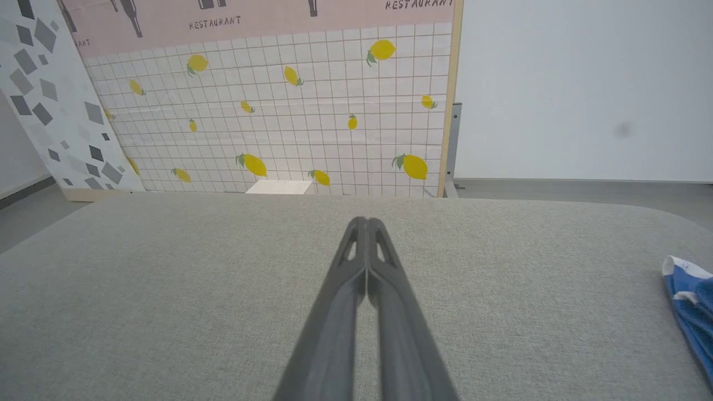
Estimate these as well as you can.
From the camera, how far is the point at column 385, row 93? Roughly 823 mm
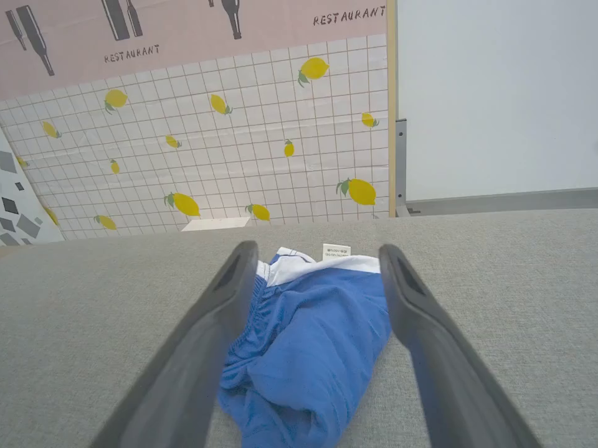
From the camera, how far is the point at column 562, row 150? Roughly 956 mm
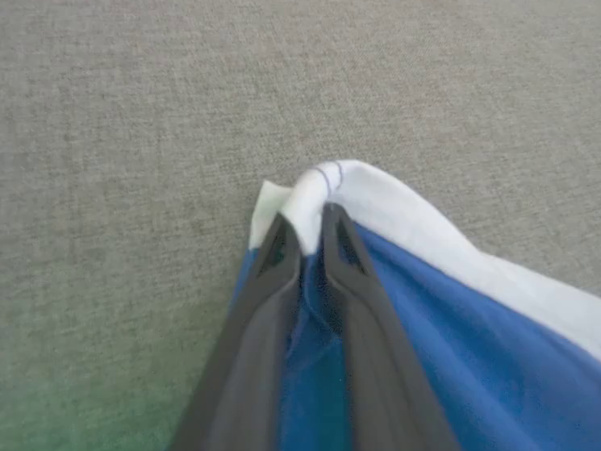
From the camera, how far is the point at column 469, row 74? Roughly 154 mm
